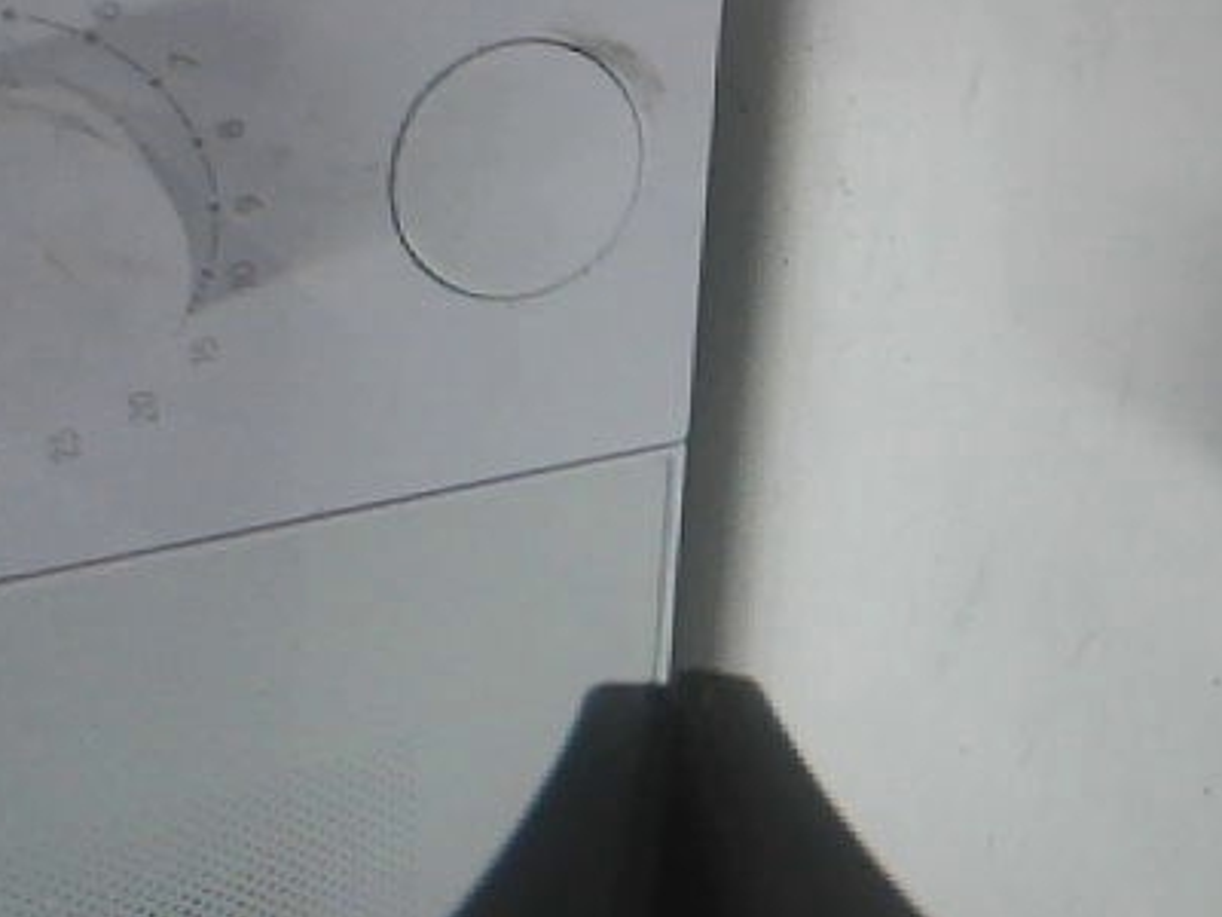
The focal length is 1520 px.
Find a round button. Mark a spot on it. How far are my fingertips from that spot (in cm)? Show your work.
Where the fingertips would meet: at (668, 794), depth ≈ 12.0 cm
Round button: at (520, 157), depth ≈ 19.7 cm
Ahead = object depth - fingertip depth = 19.7 - 12.0 = 7.7 cm
Right of the fingertips ≈ -1.9 cm
Down from the fingertips ≈ -6.2 cm
Distance = sqrt(ahead^2 + right^2 + down^2) = sqrt(7.7^2 + (-1.9)^2 + (-6.2)^2) = 10.1 cm
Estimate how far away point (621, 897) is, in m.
0.085
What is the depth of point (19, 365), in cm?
16.2
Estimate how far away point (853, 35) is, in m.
0.206
